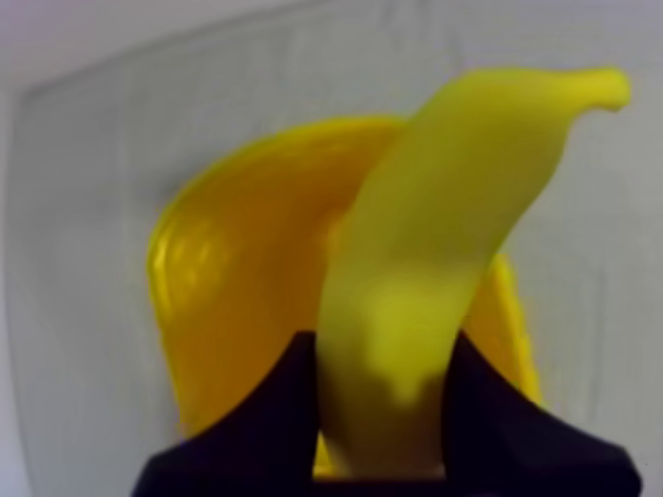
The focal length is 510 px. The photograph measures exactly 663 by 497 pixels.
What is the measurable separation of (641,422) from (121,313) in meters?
0.418

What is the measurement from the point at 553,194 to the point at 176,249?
0.252 metres

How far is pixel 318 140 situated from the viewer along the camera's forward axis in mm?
253

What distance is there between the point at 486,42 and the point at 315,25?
0.139 metres

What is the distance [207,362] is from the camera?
299mm

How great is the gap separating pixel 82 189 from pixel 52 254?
6.9cm

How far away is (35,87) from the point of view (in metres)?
0.467

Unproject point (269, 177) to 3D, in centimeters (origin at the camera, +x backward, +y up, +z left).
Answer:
(-27.8, 3.9, 3.4)

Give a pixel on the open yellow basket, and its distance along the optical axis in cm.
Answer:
[224, 291], 32.2 cm

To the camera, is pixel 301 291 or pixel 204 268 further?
pixel 301 291

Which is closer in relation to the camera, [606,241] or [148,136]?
[606,241]

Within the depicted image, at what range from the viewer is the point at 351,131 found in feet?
0.820

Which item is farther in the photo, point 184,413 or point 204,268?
point 204,268

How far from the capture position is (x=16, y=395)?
0.438m

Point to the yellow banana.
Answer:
[443, 251]

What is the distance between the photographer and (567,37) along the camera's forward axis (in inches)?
13.41

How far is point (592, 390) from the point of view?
313 mm

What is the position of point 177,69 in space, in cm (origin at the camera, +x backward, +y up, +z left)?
(-42.0, 15.8, 13.8)

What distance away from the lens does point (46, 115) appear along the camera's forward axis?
45.6 cm
